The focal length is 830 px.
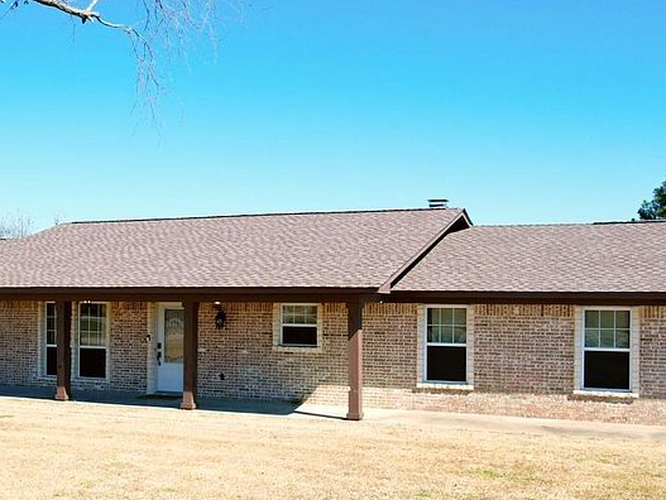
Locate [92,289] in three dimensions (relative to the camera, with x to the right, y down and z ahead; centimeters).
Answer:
(-496, 83, 1699)

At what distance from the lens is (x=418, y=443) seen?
12331mm

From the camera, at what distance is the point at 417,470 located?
33.6 ft

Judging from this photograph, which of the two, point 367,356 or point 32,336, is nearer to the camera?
point 367,356

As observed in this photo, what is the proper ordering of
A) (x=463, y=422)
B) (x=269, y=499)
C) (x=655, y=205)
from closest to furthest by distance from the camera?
(x=269, y=499)
(x=463, y=422)
(x=655, y=205)

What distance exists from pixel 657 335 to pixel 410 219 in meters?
7.28

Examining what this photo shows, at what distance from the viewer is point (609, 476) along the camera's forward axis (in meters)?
10.1

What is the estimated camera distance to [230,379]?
17805 mm

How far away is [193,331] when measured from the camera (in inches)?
648

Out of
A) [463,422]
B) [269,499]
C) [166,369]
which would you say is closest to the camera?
[269,499]

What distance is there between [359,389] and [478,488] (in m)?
5.86

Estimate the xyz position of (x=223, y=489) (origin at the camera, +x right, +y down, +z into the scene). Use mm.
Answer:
(-1210, 2638, 8998)

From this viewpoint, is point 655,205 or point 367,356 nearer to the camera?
point 367,356

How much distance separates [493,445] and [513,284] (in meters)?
4.18

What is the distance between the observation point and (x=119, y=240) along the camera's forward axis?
21942 millimetres

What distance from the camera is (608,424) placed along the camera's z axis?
48.6ft

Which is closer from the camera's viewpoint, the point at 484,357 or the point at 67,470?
the point at 67,470

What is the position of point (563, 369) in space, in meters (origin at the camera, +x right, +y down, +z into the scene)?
(4.22, 2.21, 15.40)

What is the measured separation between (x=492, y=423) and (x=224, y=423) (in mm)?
4711

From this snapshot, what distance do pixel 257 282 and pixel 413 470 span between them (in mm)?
6460

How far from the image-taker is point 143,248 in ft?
67.5

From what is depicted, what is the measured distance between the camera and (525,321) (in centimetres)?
1571

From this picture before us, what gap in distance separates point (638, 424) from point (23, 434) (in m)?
10.4
